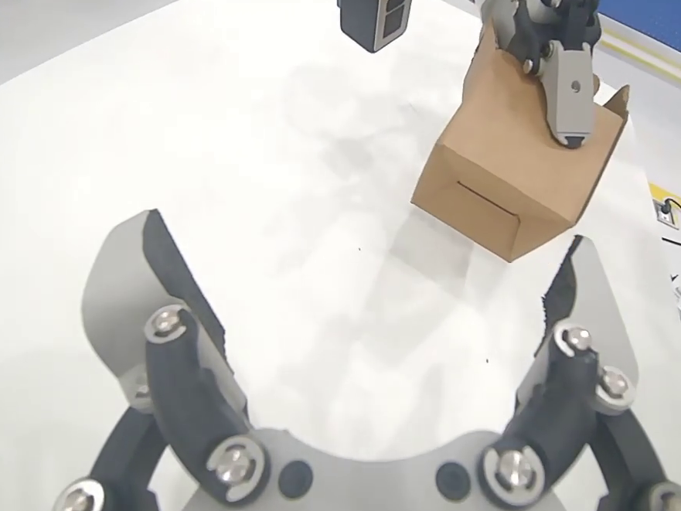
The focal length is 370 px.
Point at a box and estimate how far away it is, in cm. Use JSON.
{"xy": [497, 178], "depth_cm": 18.5}
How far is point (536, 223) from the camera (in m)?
0.194
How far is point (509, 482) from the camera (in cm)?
5.6
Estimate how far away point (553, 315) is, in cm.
10.0
